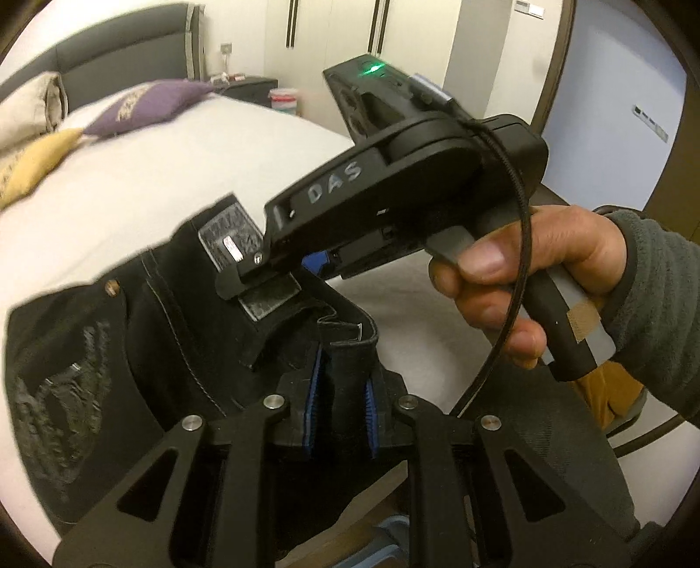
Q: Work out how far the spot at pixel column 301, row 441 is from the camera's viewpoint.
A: about 0.066 m
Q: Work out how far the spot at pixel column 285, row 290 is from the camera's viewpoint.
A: about 0.154 m
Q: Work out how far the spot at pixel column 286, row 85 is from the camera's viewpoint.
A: about 1.639 m
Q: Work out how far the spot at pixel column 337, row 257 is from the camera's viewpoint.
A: about 0.153 m
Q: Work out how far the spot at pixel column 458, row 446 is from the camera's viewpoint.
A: about 0.065 m
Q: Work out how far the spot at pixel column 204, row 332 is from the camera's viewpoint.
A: about 0.146 m
